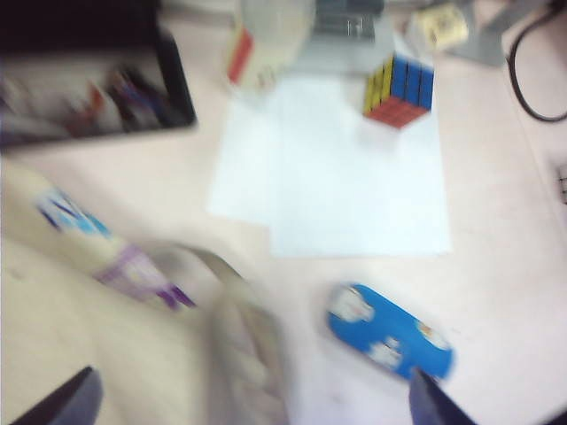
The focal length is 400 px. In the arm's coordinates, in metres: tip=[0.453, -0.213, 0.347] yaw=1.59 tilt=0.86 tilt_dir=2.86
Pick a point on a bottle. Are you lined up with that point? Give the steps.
Bottle: at (42, 219)
Going straight down, the gripper lands at: (171, 348)
Error right in the image ≈ -0.108 m
Error up in the image ≈ 0.093 m
Image right, in the arm's axes = (cos(yaw), sin(yaw)) = (cos(1.59), sin(1.59)) = (-0.019, 1.000)
Image up, in the arm's axes = (-sin(yaw), cos(yaw)) = (-1.000, -0.019)
Move = error right × image right + error up × image up = -0.108 × (-0.019, 1.000) + 0.093 × (-1.000, -0.019) = (-0.091, -0.110) m
Target = tip + move = (0.453, -0.213) + (-0.091, -0.110) = (0.362, -0.323) m
Distance to move = √((-0.091)² + (-0.110)²) = 0.143 m
Lined up (within 0.02 m)? 0.143 ≥ 0.02, so no
